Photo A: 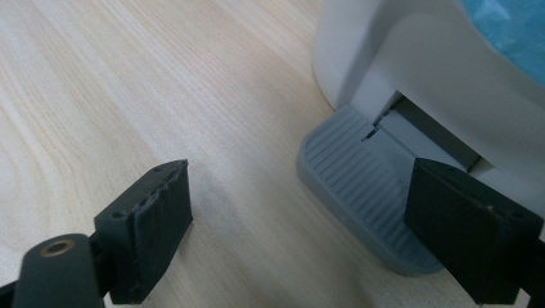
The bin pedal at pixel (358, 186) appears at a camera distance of 11.2 centimeters.
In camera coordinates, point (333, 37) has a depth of 11.3 centimeters.
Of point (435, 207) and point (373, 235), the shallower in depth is point (435, 207).
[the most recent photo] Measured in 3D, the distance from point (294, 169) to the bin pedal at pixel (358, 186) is 2.9 centimeters.
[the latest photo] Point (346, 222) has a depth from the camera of 11.3 centimeters.
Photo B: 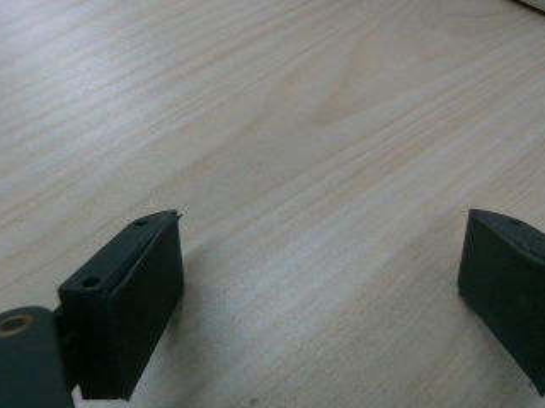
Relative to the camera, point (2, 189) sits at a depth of 12.7 centimeters.
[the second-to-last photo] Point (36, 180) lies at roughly 11.0 centimeters from the camera.
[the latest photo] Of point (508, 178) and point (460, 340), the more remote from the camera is point (508, 178).
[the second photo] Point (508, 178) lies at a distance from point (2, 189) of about 17.1 centimeters.
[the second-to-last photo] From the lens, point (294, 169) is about 12.6 centimeters away.
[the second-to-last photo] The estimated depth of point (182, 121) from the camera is 13.0 centimeters.
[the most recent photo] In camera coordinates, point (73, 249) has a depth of 11.6 centimeters.
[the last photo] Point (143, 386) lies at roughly 9.6 centimeters from the camera.
